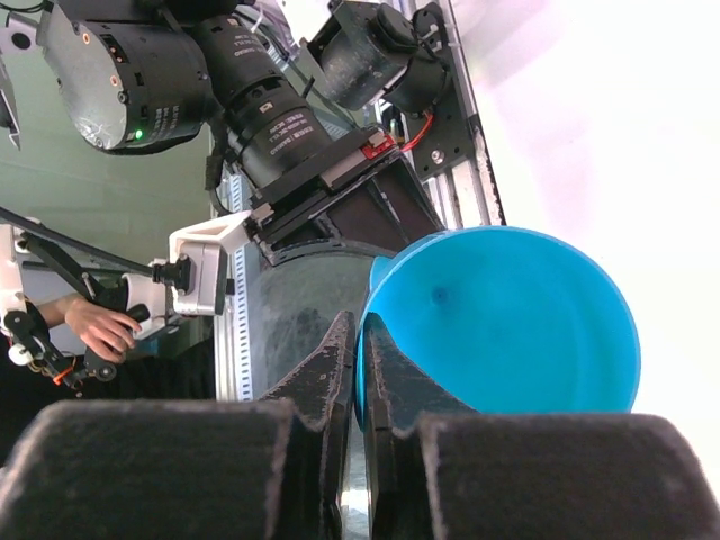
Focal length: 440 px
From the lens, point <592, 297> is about 0.14 m away.
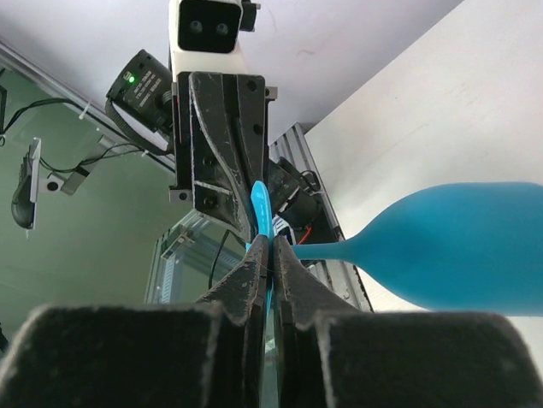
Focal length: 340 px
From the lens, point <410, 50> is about 0.66 m away.
